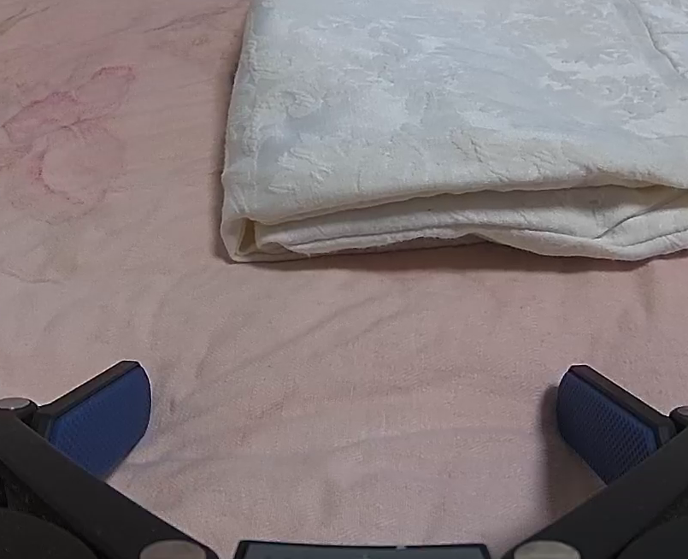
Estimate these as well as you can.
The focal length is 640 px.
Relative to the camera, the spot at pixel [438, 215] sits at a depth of 16.3 cm.
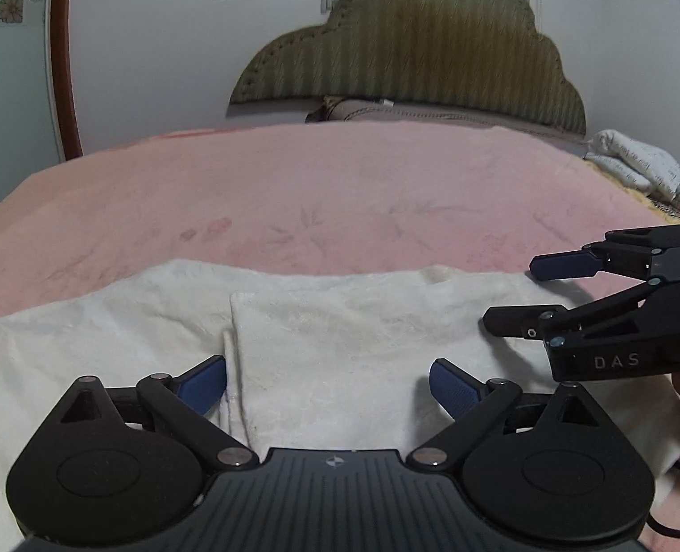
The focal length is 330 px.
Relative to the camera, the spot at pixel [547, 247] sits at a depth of 28.3 cm.
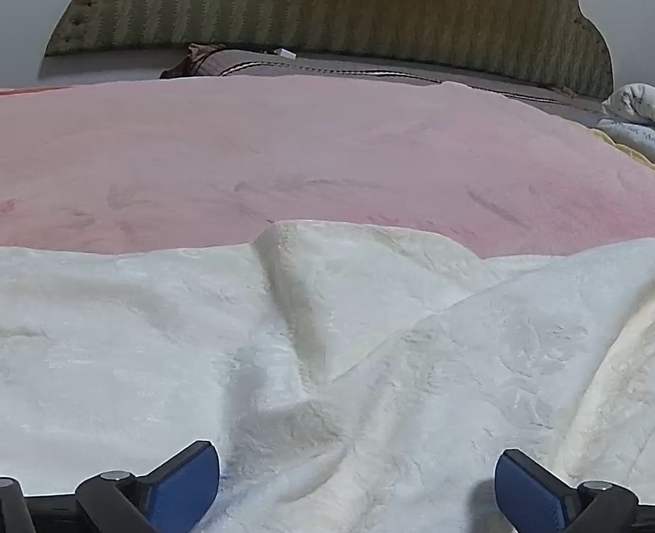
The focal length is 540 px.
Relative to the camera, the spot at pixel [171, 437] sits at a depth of 13.4 cm.
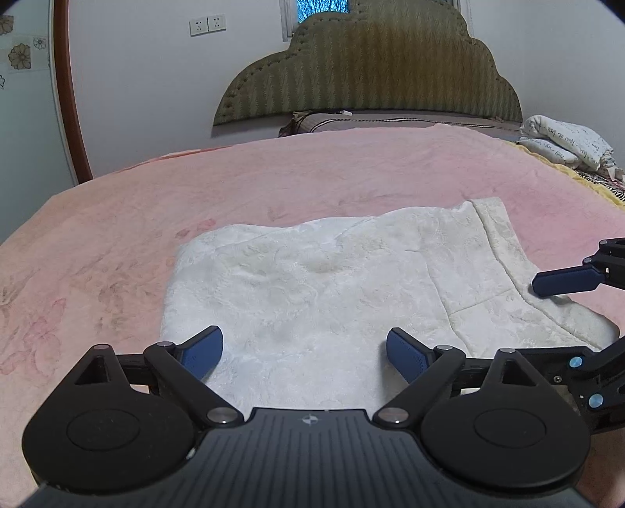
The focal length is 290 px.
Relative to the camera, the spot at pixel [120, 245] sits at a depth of 27.9 cm.
